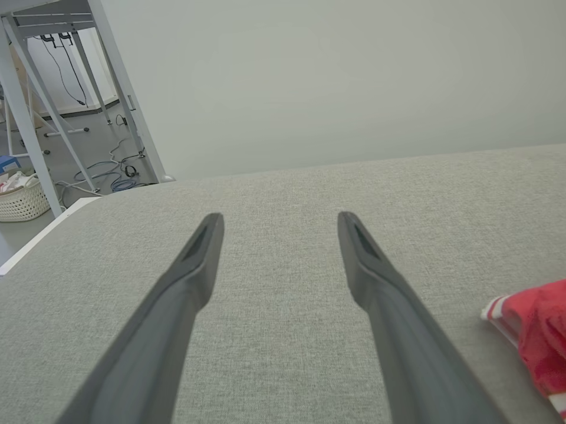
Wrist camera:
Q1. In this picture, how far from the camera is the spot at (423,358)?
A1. 6.0 centimetres.

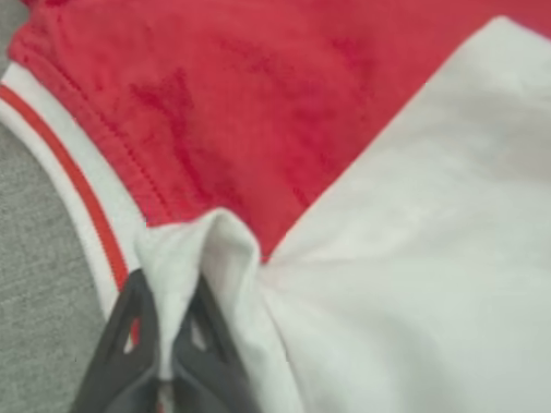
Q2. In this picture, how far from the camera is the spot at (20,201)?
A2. 12.2 centimetres.

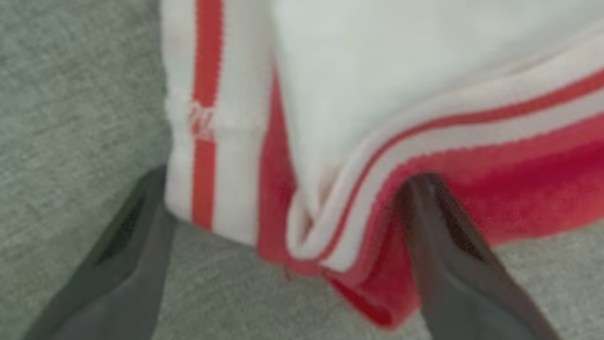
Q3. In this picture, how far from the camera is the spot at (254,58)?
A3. 8.7 centimetres.

